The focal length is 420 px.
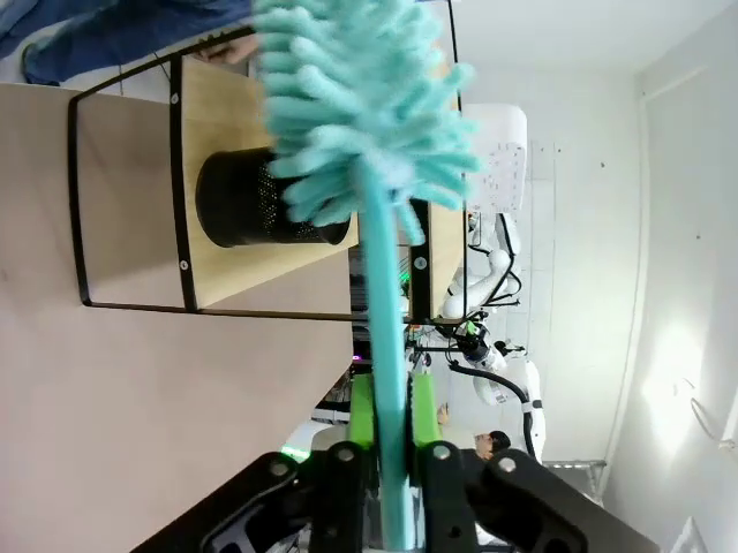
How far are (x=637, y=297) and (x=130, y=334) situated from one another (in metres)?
3.866

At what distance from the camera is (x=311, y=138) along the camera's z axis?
0.367ft

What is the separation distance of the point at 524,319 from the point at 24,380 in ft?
12.713

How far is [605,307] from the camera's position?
3.388 meters

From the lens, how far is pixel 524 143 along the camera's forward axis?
35.9cm

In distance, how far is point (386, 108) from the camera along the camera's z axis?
11.8 centimetres

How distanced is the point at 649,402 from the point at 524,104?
2773 millimetres

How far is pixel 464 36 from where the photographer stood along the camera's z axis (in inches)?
101.39

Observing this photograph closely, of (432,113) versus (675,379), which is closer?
(432,113)

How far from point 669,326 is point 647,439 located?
0.993 m

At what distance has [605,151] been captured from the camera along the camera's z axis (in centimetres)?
308.3

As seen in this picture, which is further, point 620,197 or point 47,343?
point 620,197

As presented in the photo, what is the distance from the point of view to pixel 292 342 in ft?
2.653

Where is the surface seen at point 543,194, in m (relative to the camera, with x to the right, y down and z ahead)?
(1.512, -0.776, 3.399)

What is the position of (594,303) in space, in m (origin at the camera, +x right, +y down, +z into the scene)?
(2.029, 0.190, 3.431)

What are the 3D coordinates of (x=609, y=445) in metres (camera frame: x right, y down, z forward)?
(2.476, 1.690, 3.627)

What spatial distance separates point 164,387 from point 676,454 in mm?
3171

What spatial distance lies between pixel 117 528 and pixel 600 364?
4.038m

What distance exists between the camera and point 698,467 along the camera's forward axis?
1880 mm

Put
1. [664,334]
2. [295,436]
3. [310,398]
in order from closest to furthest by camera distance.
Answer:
1. [310,398]
2. [295,436]
3. [664,334]

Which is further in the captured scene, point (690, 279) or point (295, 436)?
point (690, 279)

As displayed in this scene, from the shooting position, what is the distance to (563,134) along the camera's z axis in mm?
3196

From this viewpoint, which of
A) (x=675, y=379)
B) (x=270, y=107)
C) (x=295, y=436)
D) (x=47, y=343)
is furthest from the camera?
(x=675, y=379)
